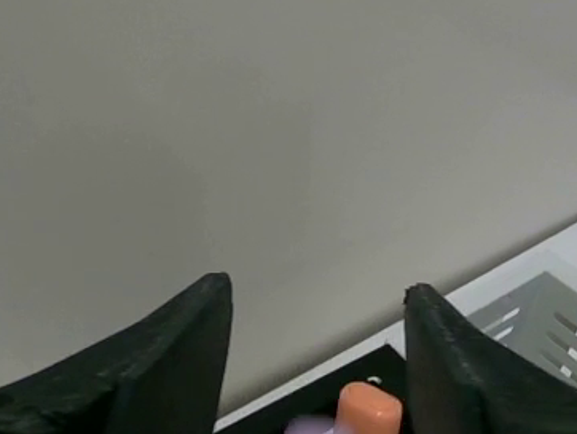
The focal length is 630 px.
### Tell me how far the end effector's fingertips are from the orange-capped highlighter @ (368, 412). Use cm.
8.0cm

